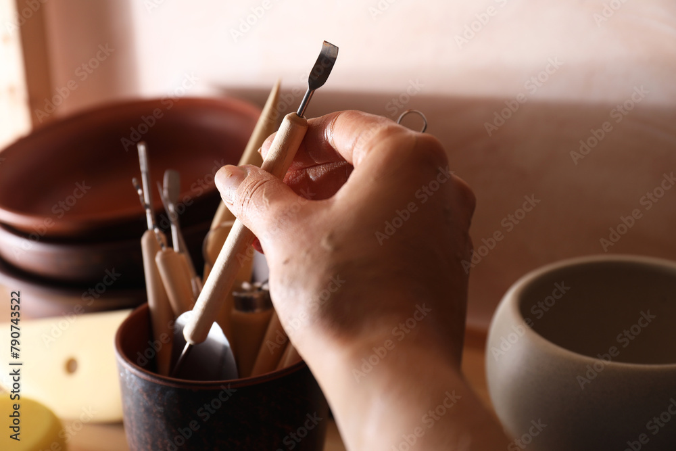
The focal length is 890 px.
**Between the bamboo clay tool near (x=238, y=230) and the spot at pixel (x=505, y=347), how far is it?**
approx. 177 millimeters

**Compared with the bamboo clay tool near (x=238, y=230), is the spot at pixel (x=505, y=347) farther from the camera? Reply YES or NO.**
YES

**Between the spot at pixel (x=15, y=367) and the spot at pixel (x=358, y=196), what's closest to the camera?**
the spot at pixel (x=358, y=196)

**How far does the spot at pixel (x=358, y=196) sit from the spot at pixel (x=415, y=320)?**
approx. 61 millimeters

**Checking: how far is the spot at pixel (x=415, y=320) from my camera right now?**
approx. 388 millimeters

